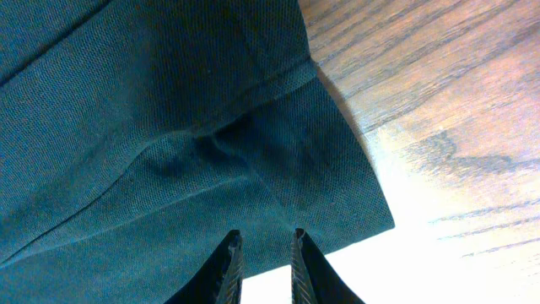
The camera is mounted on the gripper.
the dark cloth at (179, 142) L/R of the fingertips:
Left.
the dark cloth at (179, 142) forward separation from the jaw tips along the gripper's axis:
3.2 cm.
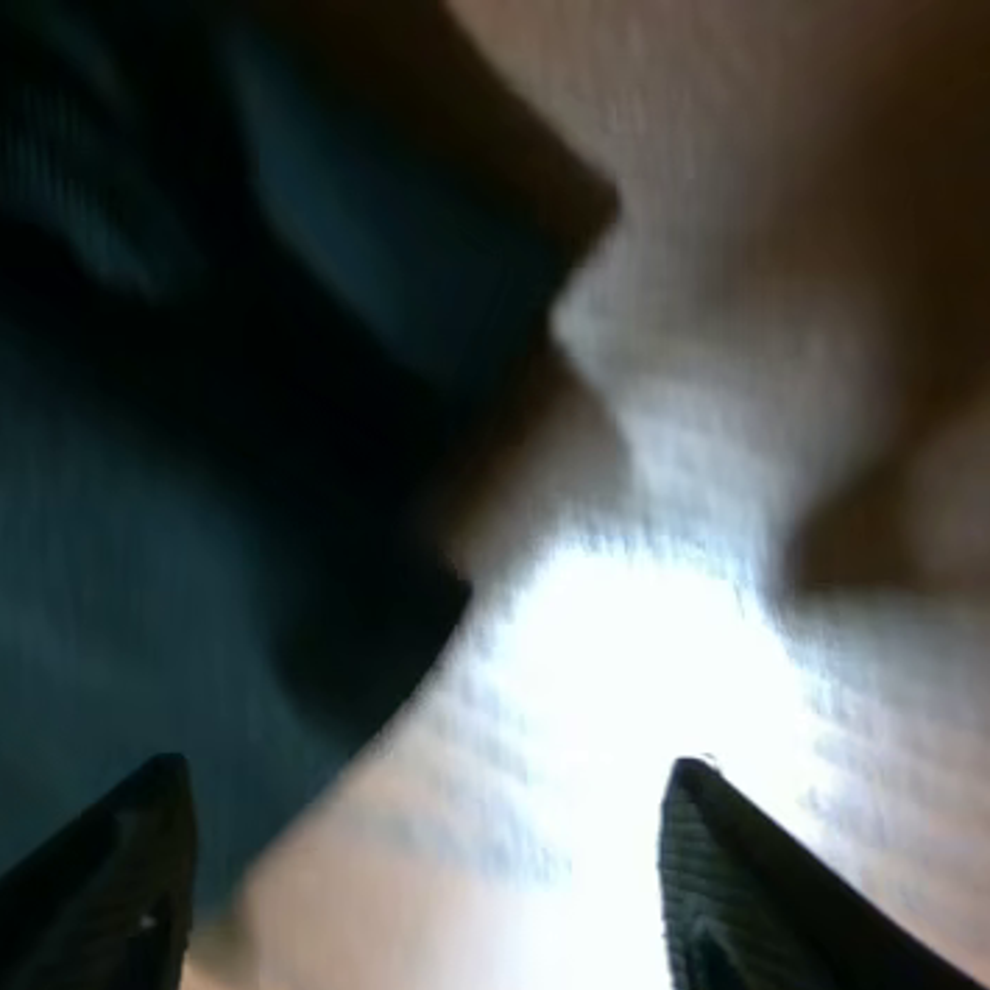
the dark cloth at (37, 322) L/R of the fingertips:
Left.
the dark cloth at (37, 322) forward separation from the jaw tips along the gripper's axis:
5.6 cm.
